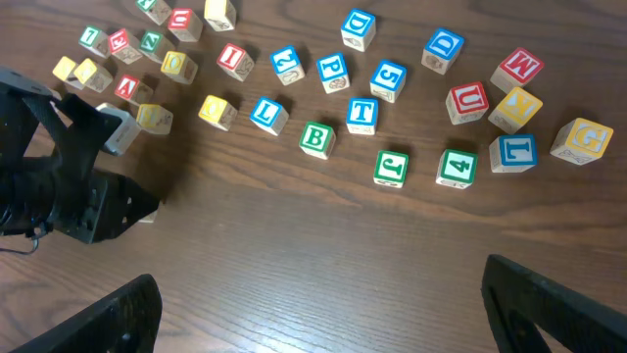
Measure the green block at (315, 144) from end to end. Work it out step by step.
Actual span: about 3.5 cm
Opposite edges: (312, 155), (322, 124)
Span in the image = sqrt((322 - 312)^2 + (155 - 124)^2) = 33 px
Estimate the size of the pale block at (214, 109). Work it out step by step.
Actual span: about 4.0 cm
Opposite edges: (203, 104), (233, 120)
Span in the image = sqrt((233 - 203)^2 + (120 - 104)^2) = 34 px
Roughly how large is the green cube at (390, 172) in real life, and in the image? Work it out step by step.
Actual span: about 3.5 cm
Opposite edges: (388, 186), (394, 152)
Span in the image = sqrt((394 - 388)^2 + (186 - 152)^2) = 35 px
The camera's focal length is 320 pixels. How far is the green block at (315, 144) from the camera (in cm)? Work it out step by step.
Distance = focal length * actual span / span in the image = 320 * 3.5 / 33 = 33.9 cm
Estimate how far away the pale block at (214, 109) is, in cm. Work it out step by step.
Distance = focal length * actual span / span in the image = 320 * 4.0 / 34 = 37.6 cm
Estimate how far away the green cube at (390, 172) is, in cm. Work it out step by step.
Distance = focal length * actual span / span in the image = 320 * 3.5 / 35 = 32.0 cm
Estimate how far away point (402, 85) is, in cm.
35.3
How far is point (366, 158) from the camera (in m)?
0.36
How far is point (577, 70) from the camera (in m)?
0.33
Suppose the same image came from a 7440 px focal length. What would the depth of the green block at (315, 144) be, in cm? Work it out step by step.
Distance = focal length * actual span / span in the image = 7440 * 3.5 / 33 = 789.1 cm
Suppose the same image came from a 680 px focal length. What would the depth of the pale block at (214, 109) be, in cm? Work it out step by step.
Distance = focal length * actual span / span in the image = 680 * 4.0 / 34 = 80.0 cm
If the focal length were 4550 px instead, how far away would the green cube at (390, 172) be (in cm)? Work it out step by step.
Distance = focal length * actual span / span in the image = 4550 * 3.5 / 35 = 455.0 cm
